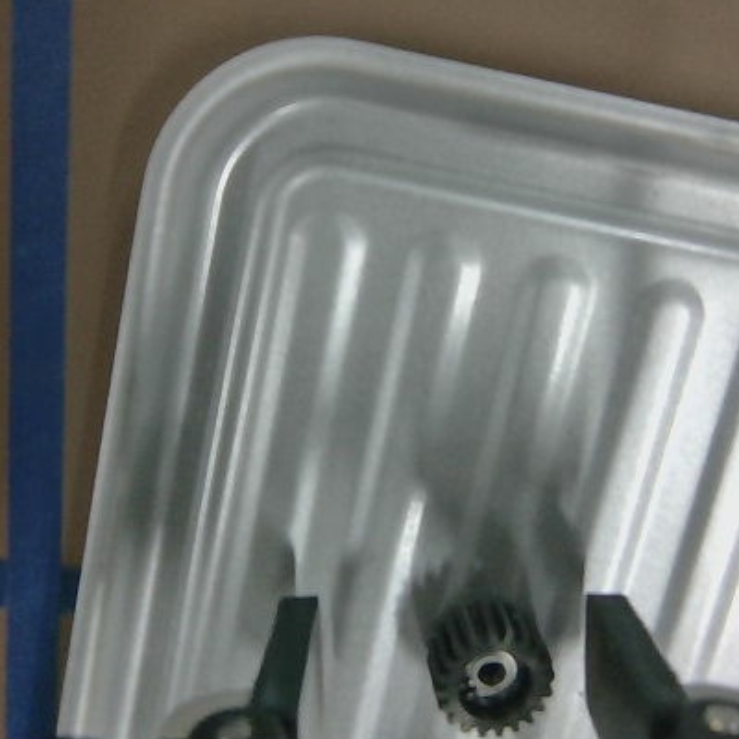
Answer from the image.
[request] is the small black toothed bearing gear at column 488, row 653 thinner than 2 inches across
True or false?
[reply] True.
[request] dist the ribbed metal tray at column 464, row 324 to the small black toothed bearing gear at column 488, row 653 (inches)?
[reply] Approx. 2.3 inches.
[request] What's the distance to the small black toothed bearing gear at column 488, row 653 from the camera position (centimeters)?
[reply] Approx. 15.0 centimeters.
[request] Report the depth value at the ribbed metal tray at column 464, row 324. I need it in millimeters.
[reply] Approx. 151 millimeters.
